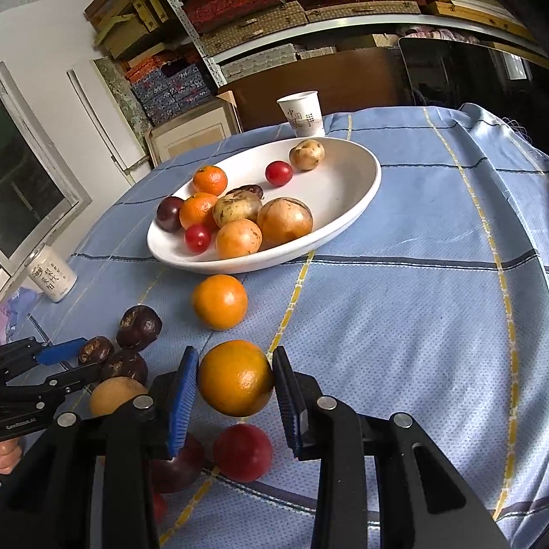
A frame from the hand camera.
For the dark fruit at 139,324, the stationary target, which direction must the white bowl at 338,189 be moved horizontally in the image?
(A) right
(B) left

(B) left

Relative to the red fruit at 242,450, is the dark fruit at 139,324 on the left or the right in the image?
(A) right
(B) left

(B) left

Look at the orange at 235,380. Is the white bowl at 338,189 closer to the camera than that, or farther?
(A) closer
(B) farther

(B) farther

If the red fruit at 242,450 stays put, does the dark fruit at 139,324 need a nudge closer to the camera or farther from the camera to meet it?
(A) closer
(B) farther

(A) closer

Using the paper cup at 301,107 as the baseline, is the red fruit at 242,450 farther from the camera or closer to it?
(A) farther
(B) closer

(B) closer

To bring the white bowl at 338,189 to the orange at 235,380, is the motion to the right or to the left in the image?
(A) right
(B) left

(B) left

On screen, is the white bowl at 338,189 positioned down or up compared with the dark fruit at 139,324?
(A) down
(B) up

(B) up

